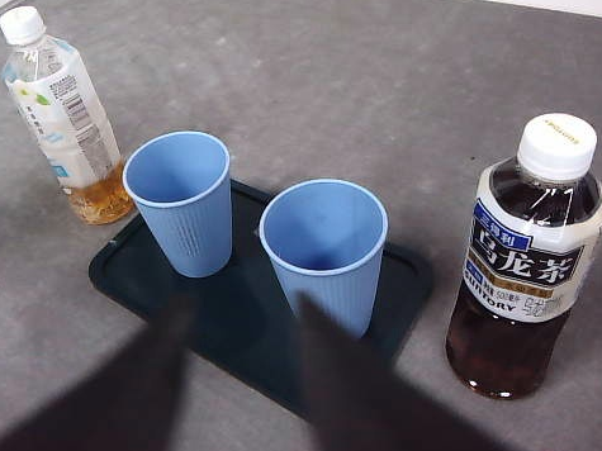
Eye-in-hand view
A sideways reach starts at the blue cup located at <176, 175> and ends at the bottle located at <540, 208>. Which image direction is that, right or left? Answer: Right.
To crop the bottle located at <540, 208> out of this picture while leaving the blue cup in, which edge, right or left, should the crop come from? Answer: Right.
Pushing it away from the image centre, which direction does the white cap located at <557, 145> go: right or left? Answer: Right.
